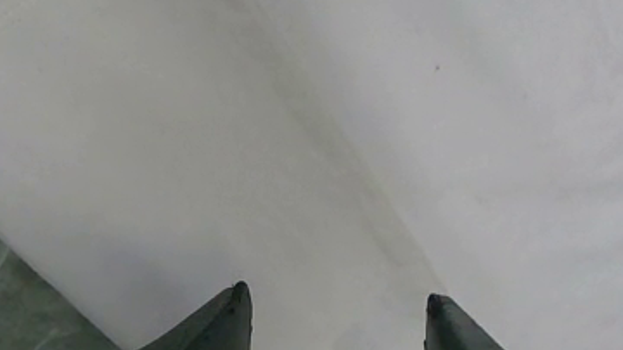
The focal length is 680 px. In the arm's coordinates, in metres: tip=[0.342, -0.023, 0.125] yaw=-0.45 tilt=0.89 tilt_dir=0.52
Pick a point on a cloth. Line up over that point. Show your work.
Cloth: pixel (357, 61)
Spot straight below the gripper: (168, 226)
Gap right in the picture: about 0.078 m
Gap up in the picture: about 0.060 m
Picture right, in the arm's axes = (cos(yaw), sin(yaw)) = (cos(-0.45), sin(-0.45)) = (0.900, -0.435)
Picture up, in the arm's axes = (-sin(yaw), cos(yaw)) = (0.435, 0.900)
Move = gap right * picture right + gap up * picture up = 0.078 * (0.900, -0.435) + 0.060 * (0.435, 0.900) = (0.096, 0.020) m
Target = tip + move = (0.342, -0.023) + (0.096, 0.020) = (0.438, -0.003) m
Length of the move = sqrt(0.096^2 + 0.020^2) = 0.098 m
Lined up before the move (within 0.02 m)? 0.098 >= 0.02, so no
